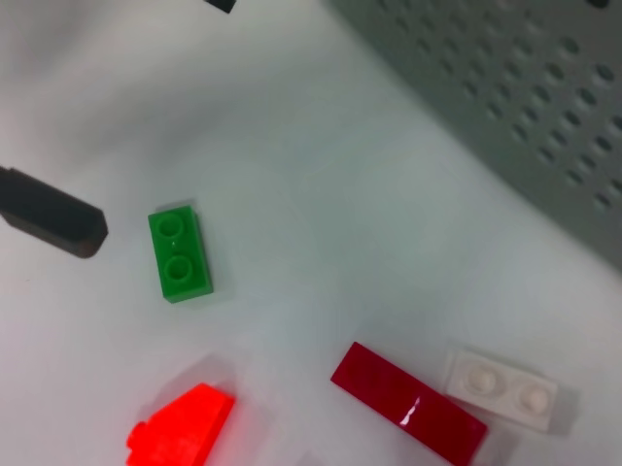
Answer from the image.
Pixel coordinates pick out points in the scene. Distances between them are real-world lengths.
Distance (the spot at pixel (590, 218), the spot at pixel (12, 244)) - 0.199 metres
distance from camera to the spot at pixel (37, 116) - 0.233 metres
sensor-to-spot at pixel (21, 448) distance - 0.196 metres
farther from viewpoint the spot at pixel (590, 218) vs the spot at pixel (424, 149) - the spot at pixel (424, 149)
viewer distance to the spot at pixel (12, 244) - 0.218 metres
range to the spot at pixel (424, 235) - 0.209 metres
the spot at pixel (177, 329) depth (from camera) - 0.205 metres
